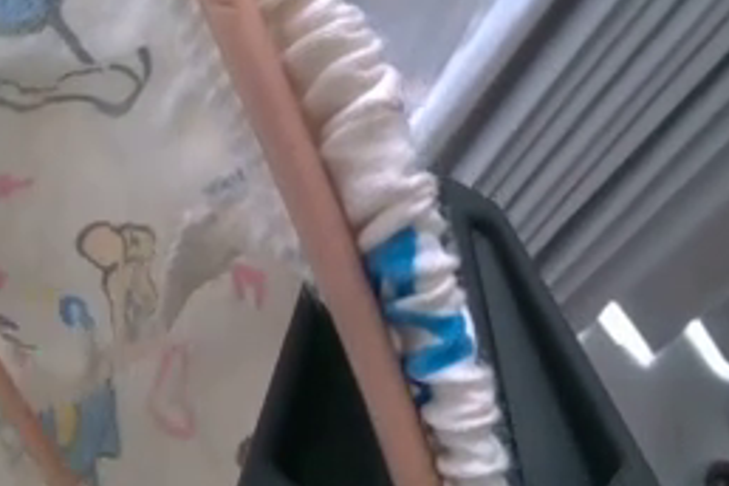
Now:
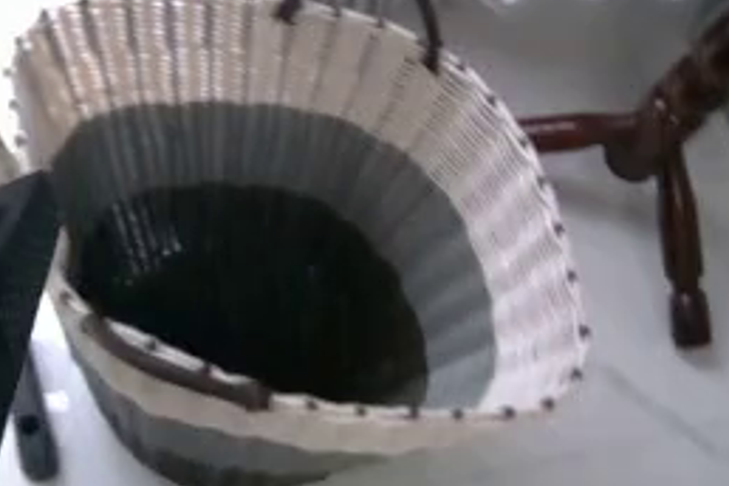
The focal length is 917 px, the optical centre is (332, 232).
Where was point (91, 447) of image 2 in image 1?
out of view
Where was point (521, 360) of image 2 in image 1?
out of view
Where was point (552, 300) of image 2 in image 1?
out of view
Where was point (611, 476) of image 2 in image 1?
out of view
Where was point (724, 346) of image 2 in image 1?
out of view
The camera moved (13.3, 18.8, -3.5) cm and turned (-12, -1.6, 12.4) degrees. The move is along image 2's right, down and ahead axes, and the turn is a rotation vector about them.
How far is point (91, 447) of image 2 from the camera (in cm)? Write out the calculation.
In image 1: out of view, so can't triangulate
Depth ≈ 105.5 cm
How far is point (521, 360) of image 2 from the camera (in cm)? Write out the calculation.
In image 1: out of view, so can't triangulate
Depth ≈ 79.0 cm
